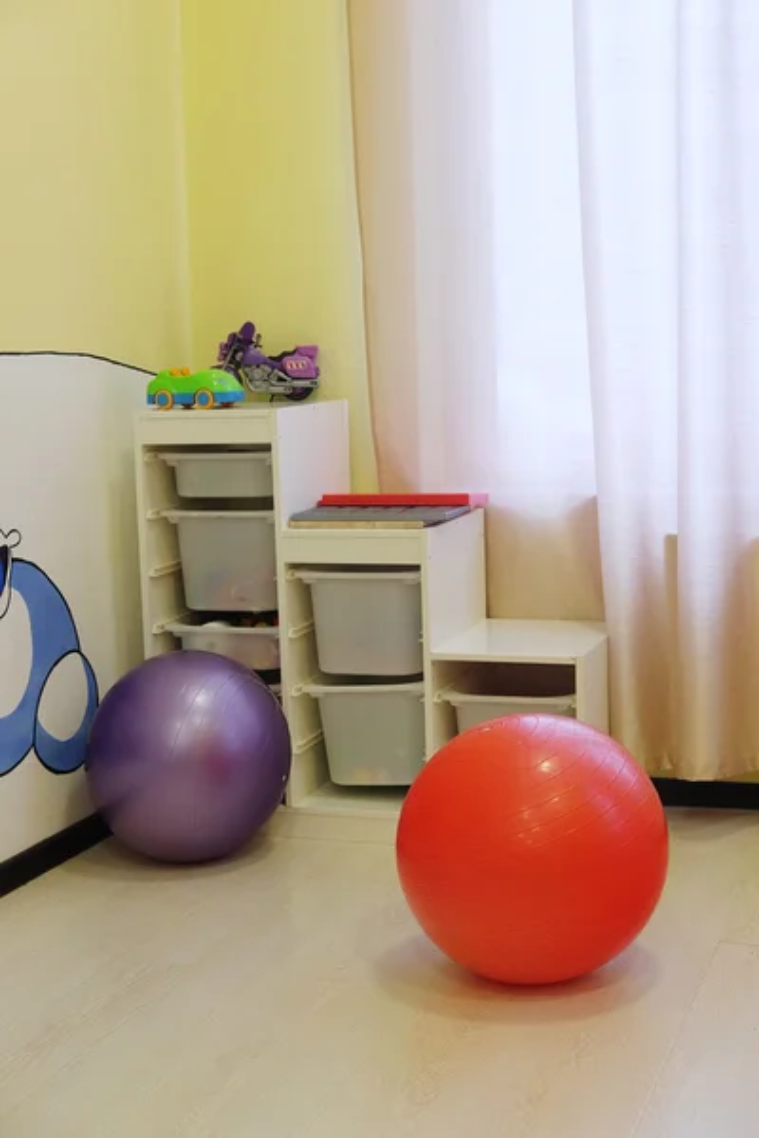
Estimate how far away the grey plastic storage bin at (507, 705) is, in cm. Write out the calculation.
Opposite edges: (441, 699), (575, 704)
True size ≈ 30.4 cm
Apparent size = √((575 − 441)² + (704 − 699)²) = 134 px
Focal length ≈ 1500 px
Depth = focal length × true size ÷ apparent size = 1500 × 30.4 ÷ 134 = 340.3 cm
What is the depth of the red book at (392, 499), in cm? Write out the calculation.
Opposite edges: (319, 499), (487, 499)
True size ≈ 39.6 cm
Apparent size = 487 − 319 = 168 px
Depth = focal length × true size ÷ apparent size = 1500 × 39.6 ÷ 168 = 353.6 cm
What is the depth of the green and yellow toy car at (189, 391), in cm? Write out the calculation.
Opposite edges: (146, 391), (244, 389)
True size ≈ 23.1 cm
Apparent size = √((244 − 146)² + (391 − 389)²) = 98 px
Depth = focal length × true size ÷ apparent size = 1500 × 23.1 ÷ 98 = 353.6 cm
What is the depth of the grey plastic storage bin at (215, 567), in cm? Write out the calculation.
Opposite edges: (180, 560), (276, 560)
True size ≈ 23.1 cm
Apparent size = 276 − 180 = 96 px
Depth = focal length × true size ÷ apparent size = 1500 × 23.1 ÷ 96 = 360.9 cm
